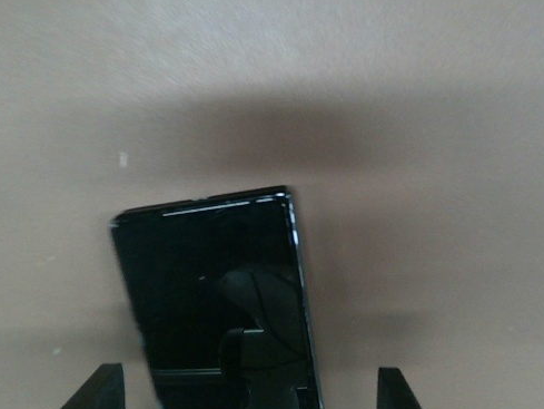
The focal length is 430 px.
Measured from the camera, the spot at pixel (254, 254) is 17.0 cm away.
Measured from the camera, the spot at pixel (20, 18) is 15.8 cm away.
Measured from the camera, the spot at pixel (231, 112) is 16.5 cm away.
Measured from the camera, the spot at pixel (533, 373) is 19.2 cm away.
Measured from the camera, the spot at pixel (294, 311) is 17.5 cm away.
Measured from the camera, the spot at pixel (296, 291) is 17.3 cm away.
